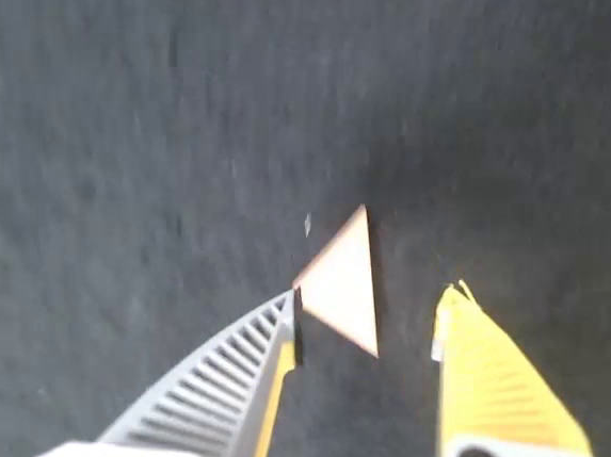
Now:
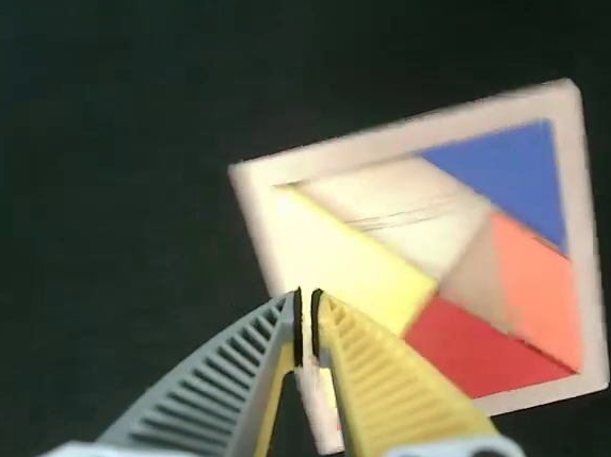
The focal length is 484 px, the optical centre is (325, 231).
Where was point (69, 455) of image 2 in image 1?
on the gripper
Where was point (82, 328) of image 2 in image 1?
[511, 201]
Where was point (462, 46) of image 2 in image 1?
out of view
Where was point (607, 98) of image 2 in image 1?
out of view
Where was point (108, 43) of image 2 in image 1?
out of view
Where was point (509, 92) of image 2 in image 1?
out of view
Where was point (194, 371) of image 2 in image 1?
on the gripper
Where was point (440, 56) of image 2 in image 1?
out of view
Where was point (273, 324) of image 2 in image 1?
on the gripper
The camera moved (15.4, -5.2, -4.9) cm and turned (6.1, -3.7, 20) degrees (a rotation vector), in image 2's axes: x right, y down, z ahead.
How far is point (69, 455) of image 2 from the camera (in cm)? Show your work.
Same point in image 1: it moves with the camera, so can't triangulate
Estimated depth ≈ 7.2 cm
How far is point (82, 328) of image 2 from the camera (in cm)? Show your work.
Same point in image 1: (511, 201)
Lens distortion: small
Without the rotation = (511, 201) rotated by (-6.1, 3.7, -20) degrees = (532, 183)
Shift in x = 532 − 82 = 450 px
Pixels from centre = 532 − 325 = 207 px
Depth = (focal length × move right − pixels from centre × move ahead) ÷ shift = (484 × 15.4 − 207 × (-4.9)) ÷ 450 = (7453.6 − (-1014.3)) ÷ 450 = 8467.9 ÷ 450 = 18.8 cm
